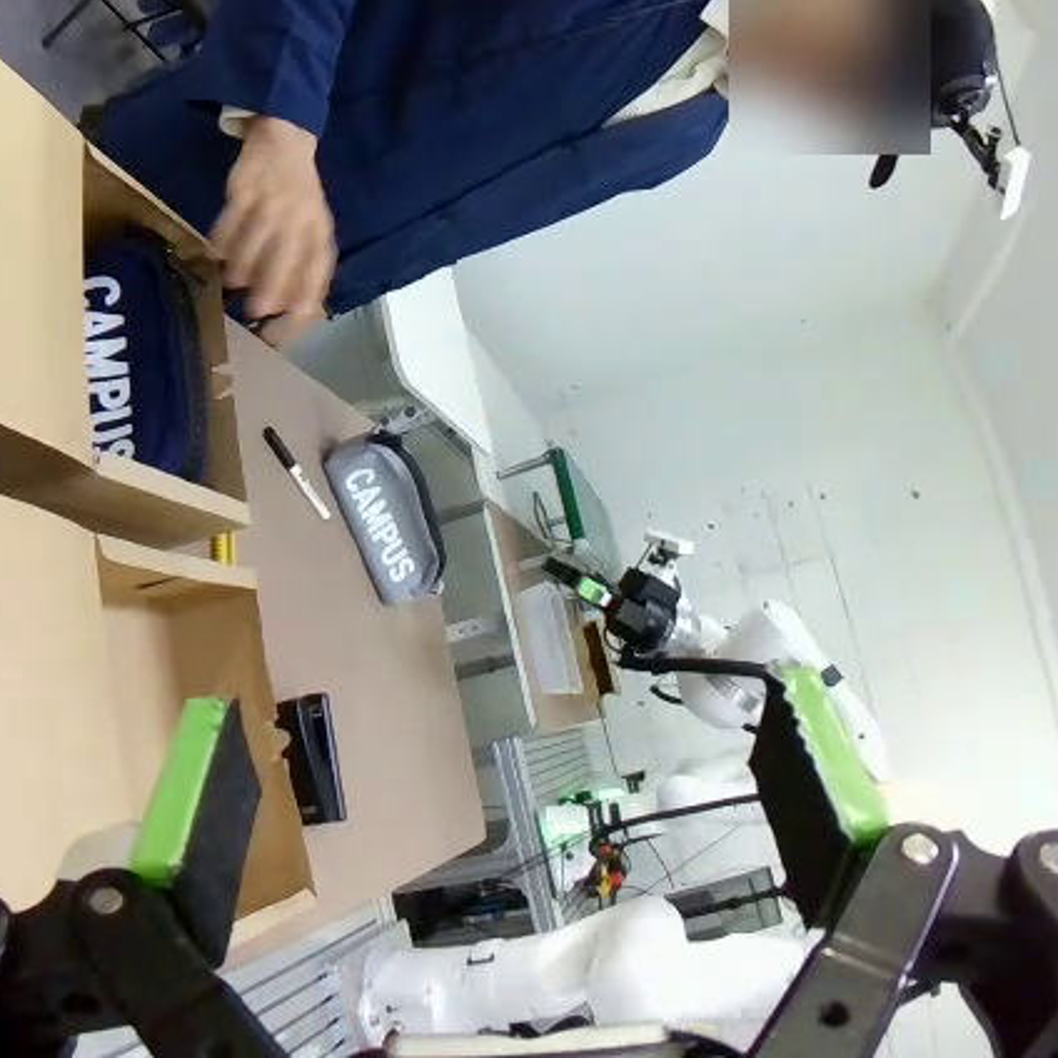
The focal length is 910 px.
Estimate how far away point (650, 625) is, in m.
1.125
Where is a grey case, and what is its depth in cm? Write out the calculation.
Pixel: (380, 490)
Edges: (359, 439), (426, 595)
Span in pixels = √((426 - 359)² + (595 - 439)²) = 170 px
Real span ≈ 21.6 cm
Distance from the camera = focal length × real span / span in pixels = 910 × 21.6 / 170 = 115.6 cm
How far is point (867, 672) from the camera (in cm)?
331.7
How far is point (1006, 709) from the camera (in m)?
3.083
